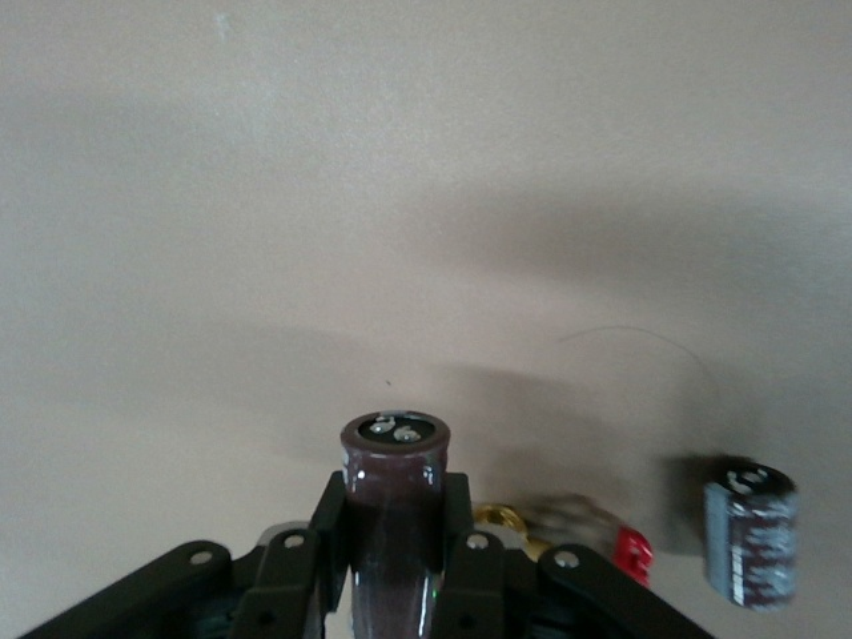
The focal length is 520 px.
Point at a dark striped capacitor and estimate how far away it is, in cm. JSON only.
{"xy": [750, 498], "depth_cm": 18.5}
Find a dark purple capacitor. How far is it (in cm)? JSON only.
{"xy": [394, 449], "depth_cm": 13.0}
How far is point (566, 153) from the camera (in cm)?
19.0
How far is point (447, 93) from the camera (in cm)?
19.2
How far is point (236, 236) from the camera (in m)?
0.22
